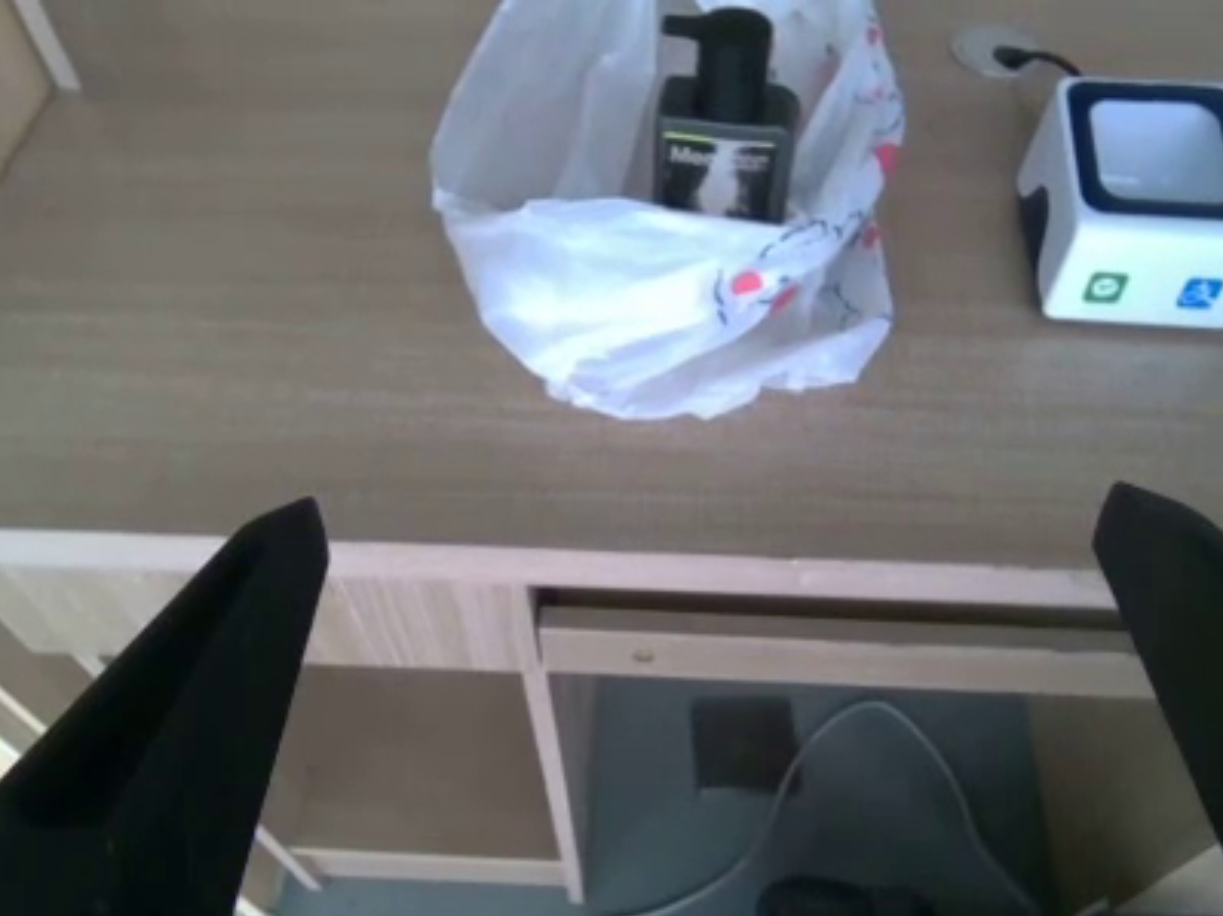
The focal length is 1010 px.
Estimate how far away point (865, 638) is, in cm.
53.3
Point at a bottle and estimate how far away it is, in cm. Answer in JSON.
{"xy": [724, 124], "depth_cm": 43.7}
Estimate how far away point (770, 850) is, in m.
1.084
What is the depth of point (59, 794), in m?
0.082
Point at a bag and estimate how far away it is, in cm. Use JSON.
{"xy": [663, 307], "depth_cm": 43.0}
